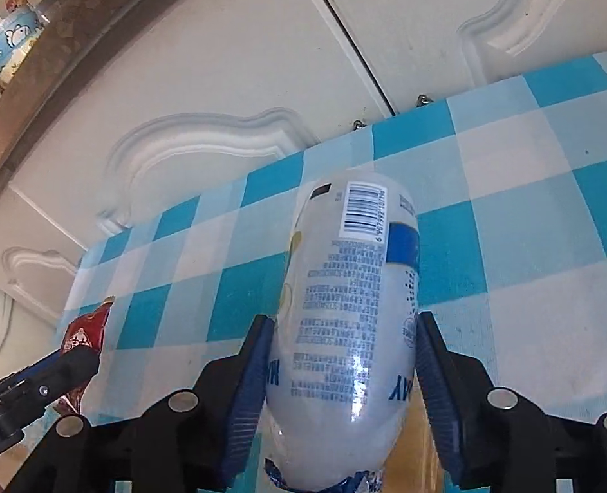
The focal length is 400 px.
Pick the nearer of the surface at <589, 173> and the surface at <279, 92>. surface at <589, 173>
Pick the nearer of the surface at <496, 376> and the surface at <120, 45>. surface at <496, 376>
How far is the surface at <427, 13> from me, looking through this camera in mm? Digits only. 213
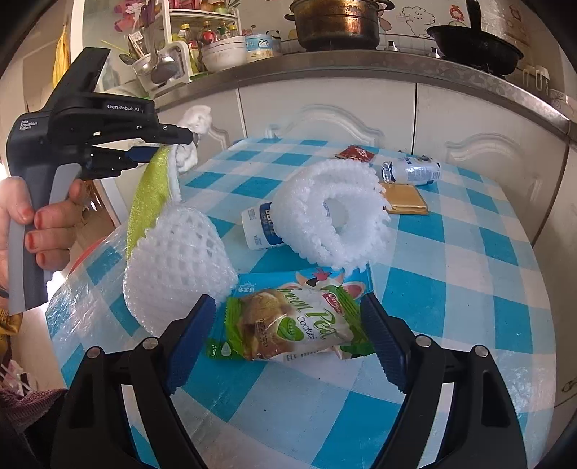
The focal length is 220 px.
Pick the nearer of the surface at <155, 278> and the surface at <231, 279>. surface at <155, 278>
Pick the nearer of the surface at <327, 281> and the surface at <346, 155>. surface at <327, 281>
How far is the surface at <438, 81> from me, looking through this camera in mm? Digits only. 260
